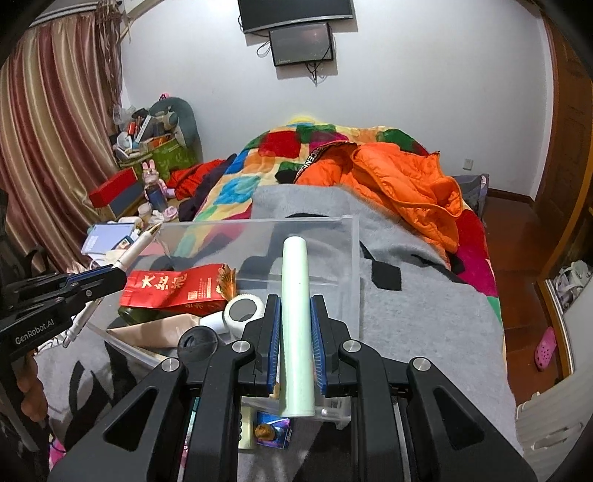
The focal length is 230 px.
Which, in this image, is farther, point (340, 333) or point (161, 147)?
point (161, 147)

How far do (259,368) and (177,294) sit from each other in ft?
0.585

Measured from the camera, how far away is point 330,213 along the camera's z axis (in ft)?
1.126

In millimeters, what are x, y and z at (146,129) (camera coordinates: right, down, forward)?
(-1173, -946, 1400)

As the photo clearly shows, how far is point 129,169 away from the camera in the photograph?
1002 millimetres

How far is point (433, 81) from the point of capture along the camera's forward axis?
1.023m

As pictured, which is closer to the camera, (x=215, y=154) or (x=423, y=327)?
(x=423, y=327)

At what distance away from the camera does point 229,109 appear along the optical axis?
1.506m

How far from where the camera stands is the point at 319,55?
107.1 centimetres

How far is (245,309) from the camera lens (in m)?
0.196

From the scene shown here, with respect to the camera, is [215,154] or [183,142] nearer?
[183,142]

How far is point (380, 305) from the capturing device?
20.1 cm

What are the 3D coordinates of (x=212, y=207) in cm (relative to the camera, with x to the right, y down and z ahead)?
(-23.2, -11.4, 63.7)

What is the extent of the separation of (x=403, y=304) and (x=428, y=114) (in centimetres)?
166.0

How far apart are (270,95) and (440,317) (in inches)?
67.04

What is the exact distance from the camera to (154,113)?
4.690ft

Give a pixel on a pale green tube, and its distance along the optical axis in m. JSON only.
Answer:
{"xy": [294, 296], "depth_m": 0.116}

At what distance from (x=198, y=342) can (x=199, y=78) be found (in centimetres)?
195.2
